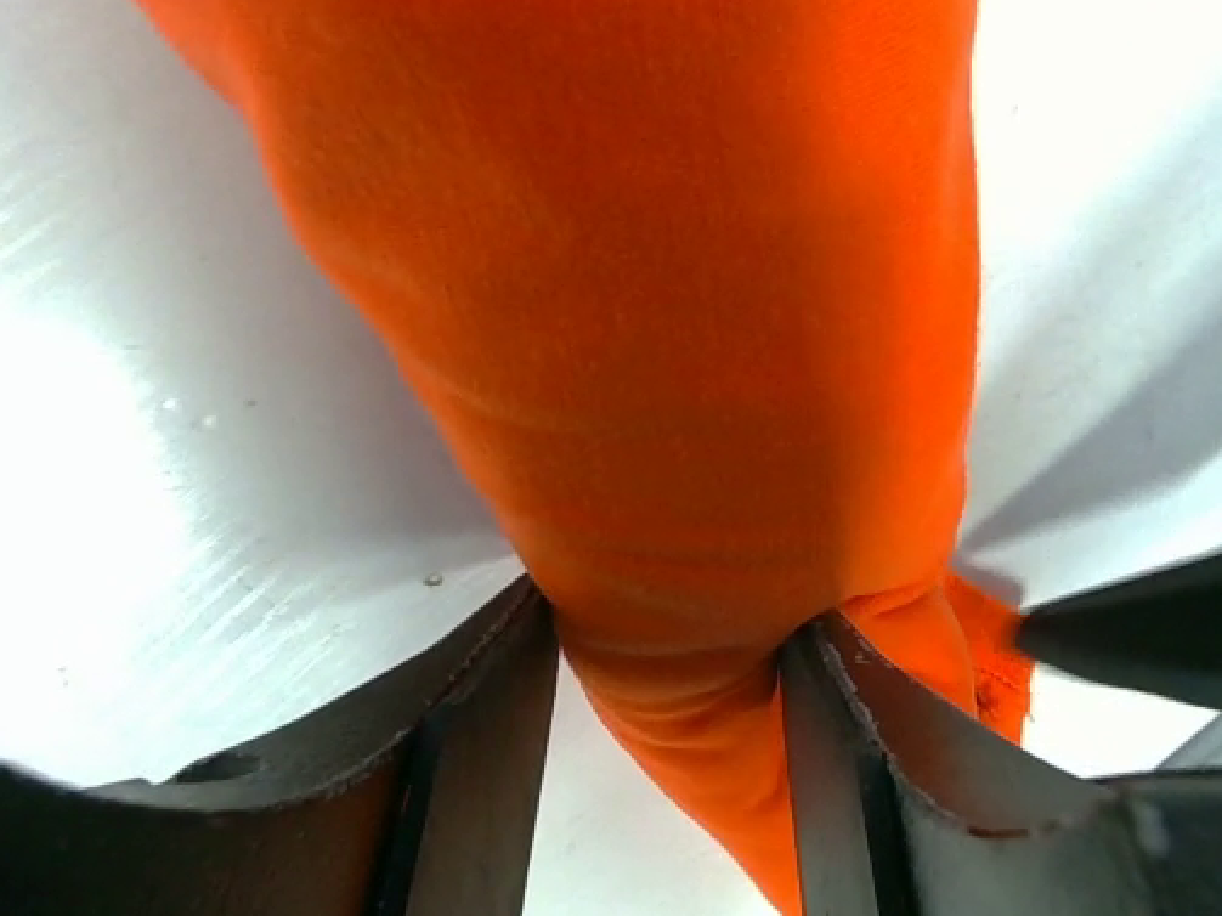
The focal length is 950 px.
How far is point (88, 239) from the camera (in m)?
0.106
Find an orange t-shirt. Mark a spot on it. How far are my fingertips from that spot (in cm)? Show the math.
Where the fingertips would meet: at (667, 598), depth ≈ 14.9 cm
Orange t-shirt: at (664, 261), depth ≈ 9.4 cm
Forward = object depth − fingertip depth = 9.4 − 14.9 = -5.5 cm
Right of the fingertips ≈ 0.2 cm
Down from the fingertips ≈ -4.0 cm
Distance = √(forward² + right² + down²) = √((-5.5)² + 0.2² + (-4.0)²) = 6.8 cm
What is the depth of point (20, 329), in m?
0.108
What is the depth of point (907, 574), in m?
0.137
